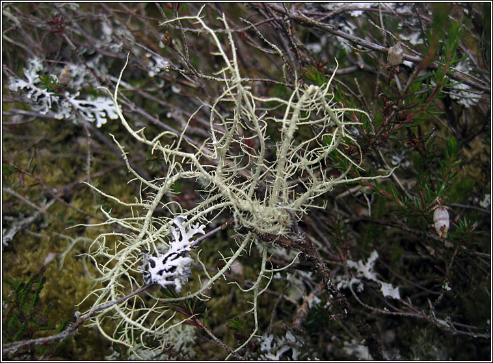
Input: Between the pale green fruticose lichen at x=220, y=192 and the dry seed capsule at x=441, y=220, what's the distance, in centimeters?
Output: 4.9 cm
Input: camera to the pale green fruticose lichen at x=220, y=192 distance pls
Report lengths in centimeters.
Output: 9.5 cm
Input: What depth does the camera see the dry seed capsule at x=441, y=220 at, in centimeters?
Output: 10.7 cm
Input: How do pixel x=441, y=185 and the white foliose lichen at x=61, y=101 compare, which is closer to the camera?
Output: pixel x=441, y=185
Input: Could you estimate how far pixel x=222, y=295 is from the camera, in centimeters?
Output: 14.4 cm
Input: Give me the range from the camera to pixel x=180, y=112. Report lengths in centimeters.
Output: 15.7 cm
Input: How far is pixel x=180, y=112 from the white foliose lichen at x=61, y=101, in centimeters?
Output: 3.6 cm
